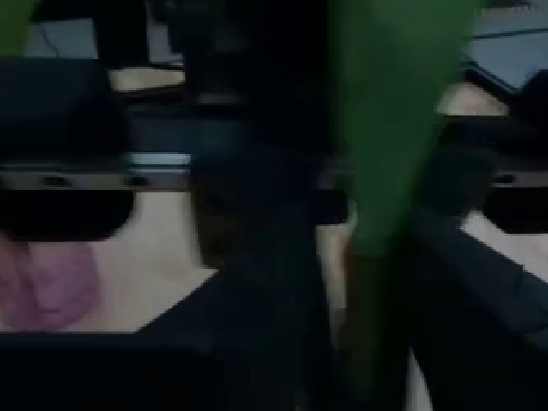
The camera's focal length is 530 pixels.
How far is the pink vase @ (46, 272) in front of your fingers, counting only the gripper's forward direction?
198 mm
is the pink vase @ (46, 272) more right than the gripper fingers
nope
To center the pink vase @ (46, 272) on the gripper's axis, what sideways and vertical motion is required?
left 184 mm and down 154 mm
